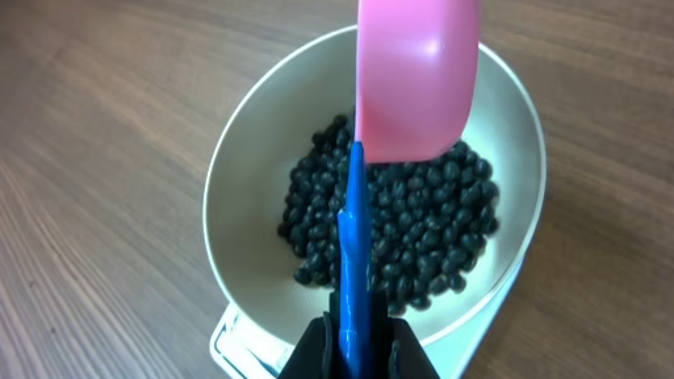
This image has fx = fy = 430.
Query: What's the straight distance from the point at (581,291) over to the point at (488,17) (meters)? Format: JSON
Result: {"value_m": 0.207}
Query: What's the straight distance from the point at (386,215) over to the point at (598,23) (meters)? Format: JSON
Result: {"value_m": 0.204}
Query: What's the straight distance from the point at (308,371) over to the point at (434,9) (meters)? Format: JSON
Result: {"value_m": 0.096}
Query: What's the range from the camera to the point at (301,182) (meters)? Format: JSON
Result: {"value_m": 0.263}
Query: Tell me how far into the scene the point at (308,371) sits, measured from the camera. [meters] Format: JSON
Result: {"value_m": 0.069}
